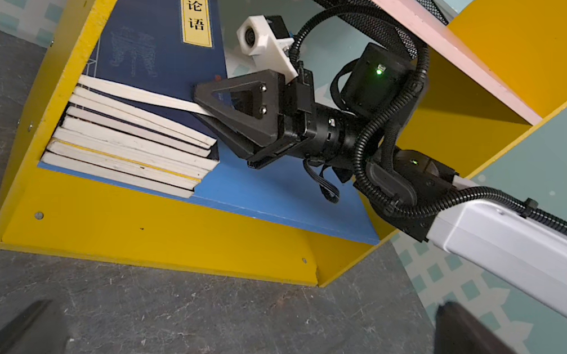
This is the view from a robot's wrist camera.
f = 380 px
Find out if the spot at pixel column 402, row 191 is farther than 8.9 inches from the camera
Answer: Yes.
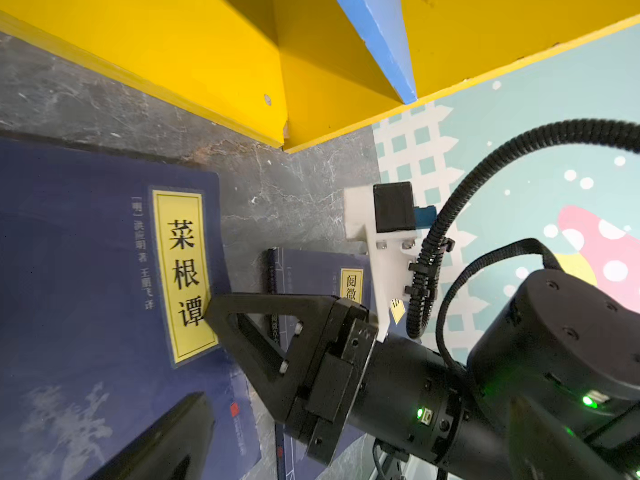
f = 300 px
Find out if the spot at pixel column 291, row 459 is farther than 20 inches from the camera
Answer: No.
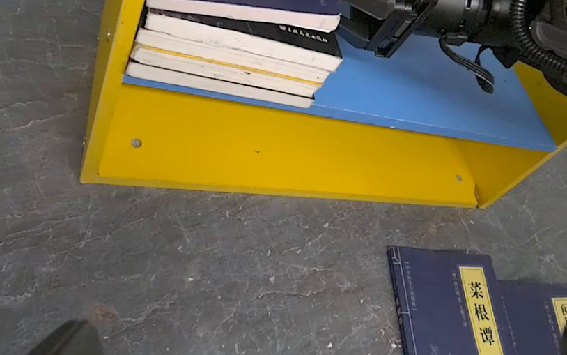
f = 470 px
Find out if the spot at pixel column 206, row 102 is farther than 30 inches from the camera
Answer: No.
